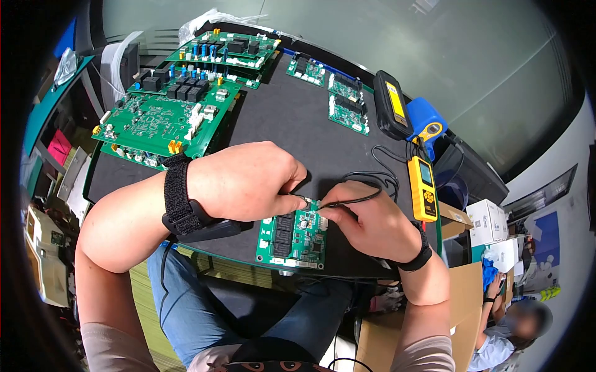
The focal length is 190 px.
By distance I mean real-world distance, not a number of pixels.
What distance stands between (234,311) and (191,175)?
58.7 centimetres

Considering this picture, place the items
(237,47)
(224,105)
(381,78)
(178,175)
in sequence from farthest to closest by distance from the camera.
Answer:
(381,78)
(237,47)
(224,105)
(178,175)

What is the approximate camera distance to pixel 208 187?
0.124 m

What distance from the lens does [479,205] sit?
0.623m

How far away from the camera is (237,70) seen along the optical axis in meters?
0.287

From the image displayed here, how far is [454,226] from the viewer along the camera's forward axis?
742 millimetres

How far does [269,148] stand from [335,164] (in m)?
0.159

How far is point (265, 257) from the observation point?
0.211 meters

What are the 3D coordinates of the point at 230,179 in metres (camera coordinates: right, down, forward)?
(-0.061, -0.007, 0.134)

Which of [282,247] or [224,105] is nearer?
[282,247]

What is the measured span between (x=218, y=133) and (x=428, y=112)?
46.1cm

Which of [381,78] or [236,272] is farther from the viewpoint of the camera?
[236,272]

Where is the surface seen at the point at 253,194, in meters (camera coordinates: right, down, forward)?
(-0.046, 0.004, 0.147)

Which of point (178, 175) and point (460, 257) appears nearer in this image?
point (178, 175)

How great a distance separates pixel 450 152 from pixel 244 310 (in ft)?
3.711

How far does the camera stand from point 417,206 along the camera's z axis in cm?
34.4

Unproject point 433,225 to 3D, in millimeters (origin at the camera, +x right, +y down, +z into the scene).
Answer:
(285, 87, 375)

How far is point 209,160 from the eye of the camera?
0.137 metres

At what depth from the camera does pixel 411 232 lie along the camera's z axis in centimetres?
20.2

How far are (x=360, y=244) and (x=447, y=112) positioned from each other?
4.313 feet

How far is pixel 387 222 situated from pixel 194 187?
0.599ft

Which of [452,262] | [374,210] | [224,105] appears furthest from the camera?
[452,262]

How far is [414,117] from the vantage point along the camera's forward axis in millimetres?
417
